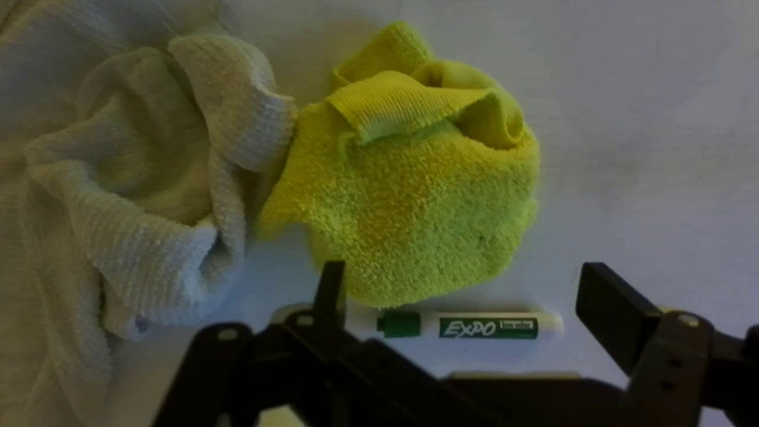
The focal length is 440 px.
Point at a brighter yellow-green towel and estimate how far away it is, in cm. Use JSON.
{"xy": [414, 196], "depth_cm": 20.8}
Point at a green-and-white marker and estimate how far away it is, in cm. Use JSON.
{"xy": [487, 326], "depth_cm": 28.5}
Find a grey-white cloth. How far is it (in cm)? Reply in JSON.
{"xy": [159, 255], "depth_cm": 22.0}
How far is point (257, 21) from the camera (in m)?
0.261
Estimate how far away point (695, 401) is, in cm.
8.1
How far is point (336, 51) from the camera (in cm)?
26.4
